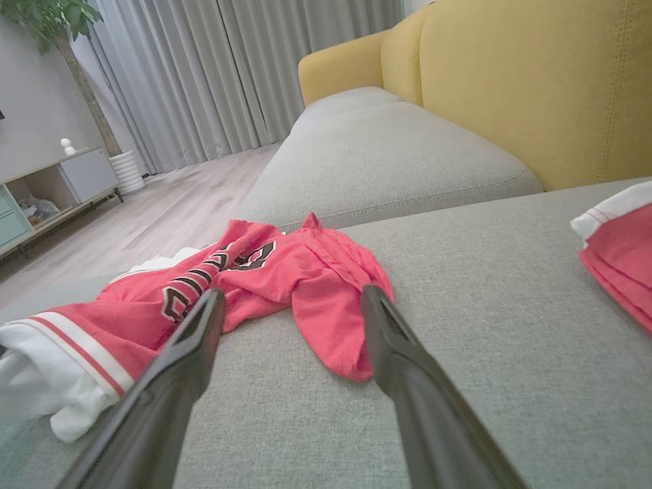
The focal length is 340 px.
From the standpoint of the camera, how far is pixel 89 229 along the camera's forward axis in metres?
2.25

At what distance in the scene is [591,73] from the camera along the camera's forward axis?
474 mm

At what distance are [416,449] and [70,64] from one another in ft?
12.14

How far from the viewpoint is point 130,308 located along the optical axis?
0.24m

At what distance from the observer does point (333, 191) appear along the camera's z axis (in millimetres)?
614

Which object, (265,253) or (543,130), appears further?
(543,130)

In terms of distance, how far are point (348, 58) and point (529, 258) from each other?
8.470 feet

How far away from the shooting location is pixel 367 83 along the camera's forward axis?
2552mm

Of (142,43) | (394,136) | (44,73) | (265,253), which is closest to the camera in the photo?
(265,253)

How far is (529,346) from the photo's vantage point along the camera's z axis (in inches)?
7.75

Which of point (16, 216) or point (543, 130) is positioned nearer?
point (543, 130)

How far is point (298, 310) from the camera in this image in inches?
9.40

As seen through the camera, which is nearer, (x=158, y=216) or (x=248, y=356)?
(x=248, y=356)

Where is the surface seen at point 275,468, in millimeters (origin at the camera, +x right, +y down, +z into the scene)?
(-25, 114, 159)

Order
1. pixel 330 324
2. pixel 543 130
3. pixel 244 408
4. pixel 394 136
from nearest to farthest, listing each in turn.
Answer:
pixel 244 408 < pixel 330 324 < pixel 543 130 < pixel 394 136

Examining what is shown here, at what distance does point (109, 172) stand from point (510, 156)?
2.98m

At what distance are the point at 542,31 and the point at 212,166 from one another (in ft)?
10.06

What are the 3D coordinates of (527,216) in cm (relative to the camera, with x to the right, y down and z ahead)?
(19.0, -2.6, 34.2)

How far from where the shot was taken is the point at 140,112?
3.46 m

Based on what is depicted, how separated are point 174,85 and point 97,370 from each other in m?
3.83

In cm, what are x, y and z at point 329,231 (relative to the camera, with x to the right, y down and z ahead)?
(0.4, -1.4, 38.4)

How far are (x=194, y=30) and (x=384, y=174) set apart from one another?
3.41 meters

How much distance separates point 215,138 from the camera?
3.59 meters
